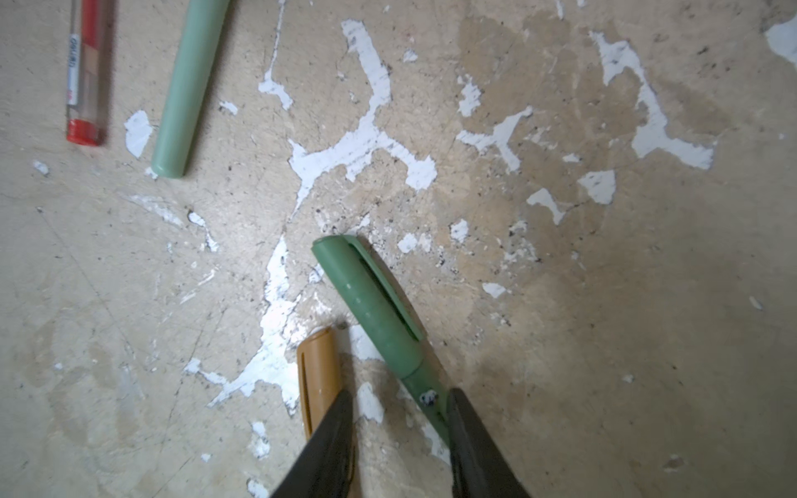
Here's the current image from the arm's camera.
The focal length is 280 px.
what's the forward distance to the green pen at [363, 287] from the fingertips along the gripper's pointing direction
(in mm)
About 24 mm
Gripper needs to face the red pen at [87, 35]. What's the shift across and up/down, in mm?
123 mm to the left and 109 mm up
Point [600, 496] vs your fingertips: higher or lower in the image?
Lower
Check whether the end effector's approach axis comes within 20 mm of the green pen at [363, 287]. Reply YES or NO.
NO
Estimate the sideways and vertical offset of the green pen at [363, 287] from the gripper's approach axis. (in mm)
13 mm to the left and 29 mm up
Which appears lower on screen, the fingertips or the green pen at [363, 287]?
The fingertips
